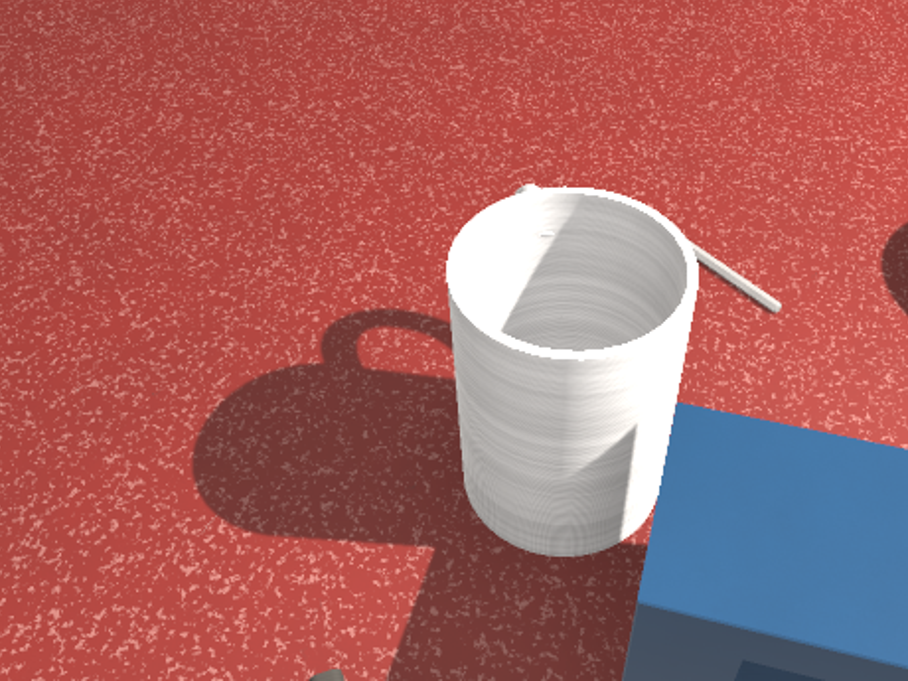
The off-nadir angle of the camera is 43°.
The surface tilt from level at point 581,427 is 90°.
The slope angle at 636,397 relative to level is 90°.
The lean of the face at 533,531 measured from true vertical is 0°.
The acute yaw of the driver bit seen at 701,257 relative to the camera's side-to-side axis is 53°.
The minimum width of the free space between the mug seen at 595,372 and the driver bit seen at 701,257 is 0.085 meters.
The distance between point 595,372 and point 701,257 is 0.182 meters.
